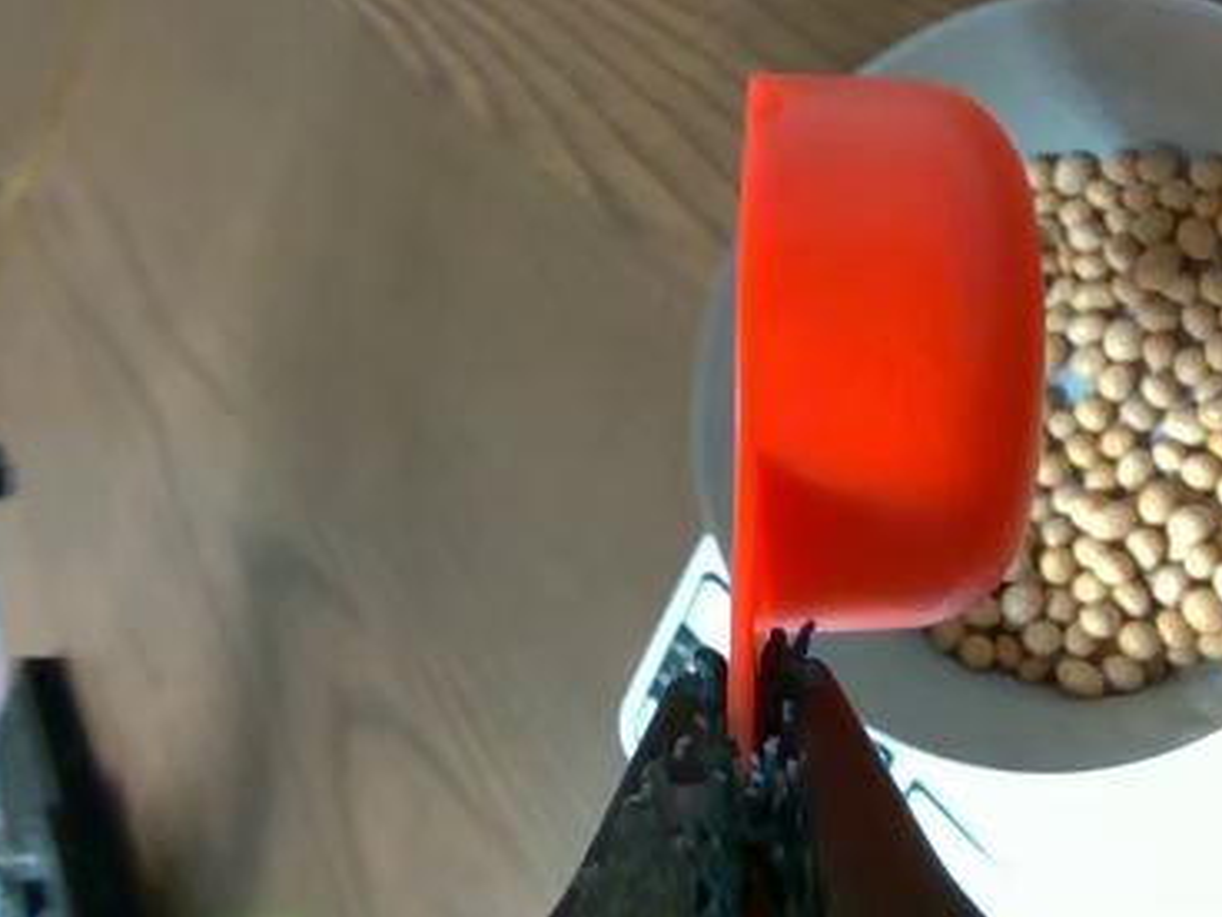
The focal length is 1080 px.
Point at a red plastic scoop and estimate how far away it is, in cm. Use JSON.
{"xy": [888, 247], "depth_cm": 9.8}
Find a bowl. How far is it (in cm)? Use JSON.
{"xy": [1104, 64], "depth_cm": 17.4}
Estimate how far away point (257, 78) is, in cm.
55.3
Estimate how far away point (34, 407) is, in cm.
69.1
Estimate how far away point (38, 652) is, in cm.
61.3
